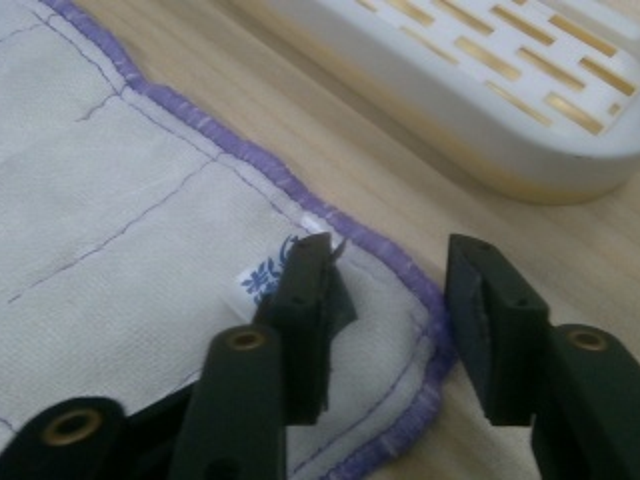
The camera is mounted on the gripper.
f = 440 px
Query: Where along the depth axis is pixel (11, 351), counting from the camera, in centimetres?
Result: approx. 11.4 centimetres
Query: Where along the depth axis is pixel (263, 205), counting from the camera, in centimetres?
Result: approx. 10.6 centimetres
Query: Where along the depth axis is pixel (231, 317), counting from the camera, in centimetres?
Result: approx. 9.7 centimetres
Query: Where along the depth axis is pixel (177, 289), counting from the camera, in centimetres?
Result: approx. 11.6 centimetres
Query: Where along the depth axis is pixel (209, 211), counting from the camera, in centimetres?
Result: approx. 11.9 centimetres
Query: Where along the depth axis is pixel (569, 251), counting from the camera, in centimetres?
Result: approx. 11.3 centimetres
